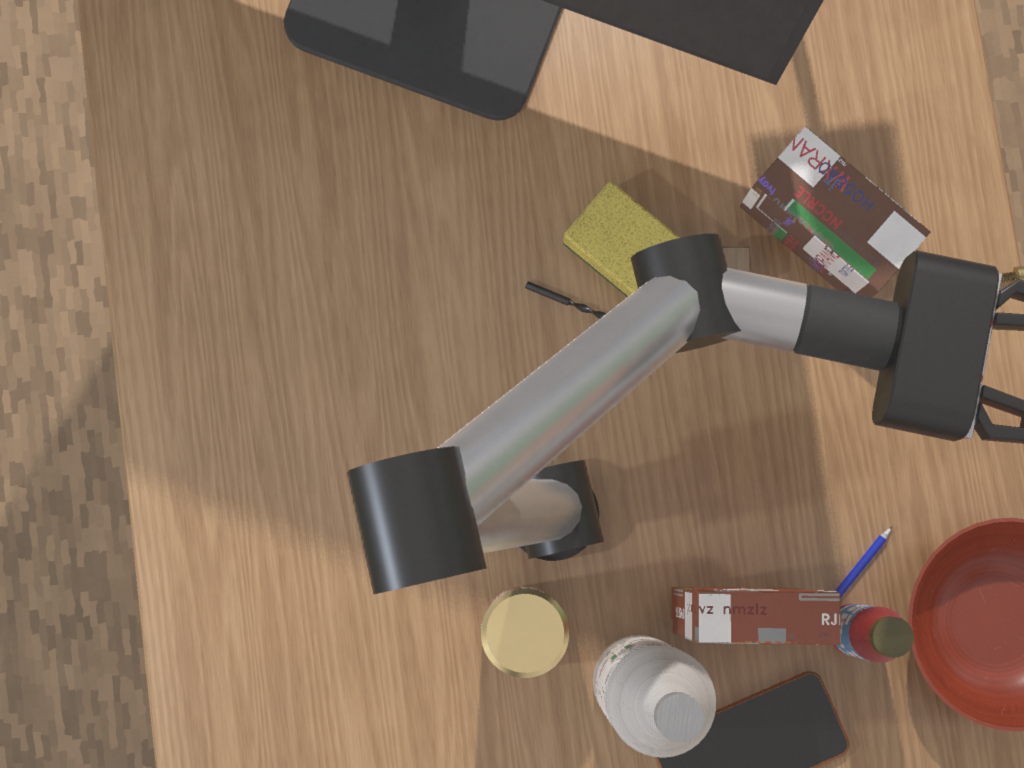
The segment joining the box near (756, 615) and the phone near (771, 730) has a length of 0.20 m.
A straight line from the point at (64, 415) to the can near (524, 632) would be 1.26 m long.
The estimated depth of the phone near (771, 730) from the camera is 1.24 m.
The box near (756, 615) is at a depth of 1.09 m.
